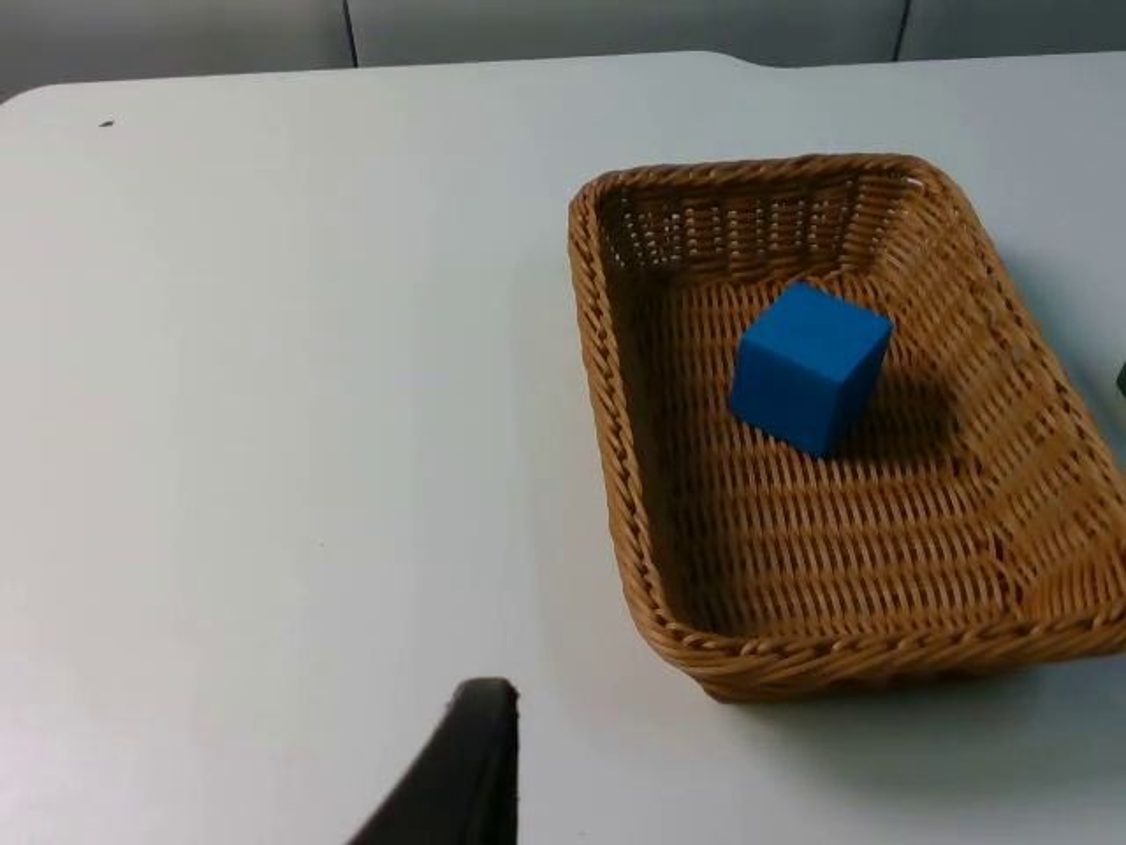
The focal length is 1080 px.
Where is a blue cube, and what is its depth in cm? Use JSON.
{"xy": [811, 356], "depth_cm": 47.0}
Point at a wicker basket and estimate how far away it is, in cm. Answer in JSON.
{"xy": [956, 544], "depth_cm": 47.0}
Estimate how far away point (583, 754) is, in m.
0.419
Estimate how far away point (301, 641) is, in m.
0.453
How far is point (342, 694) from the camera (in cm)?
43.7
